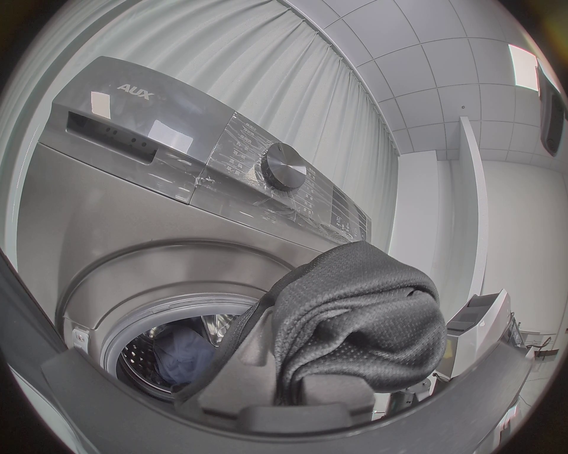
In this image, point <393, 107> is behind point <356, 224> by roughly 131.9 cm.
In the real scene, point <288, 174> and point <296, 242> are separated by 9.2 cm, point to point.
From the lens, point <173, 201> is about 12.1 cm away.
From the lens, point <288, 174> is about 17.3 cm away.
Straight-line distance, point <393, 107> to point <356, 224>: 266.8 cm.
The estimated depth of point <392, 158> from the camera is 217.4 cm.
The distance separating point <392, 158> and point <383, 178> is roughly 75.2 cm.
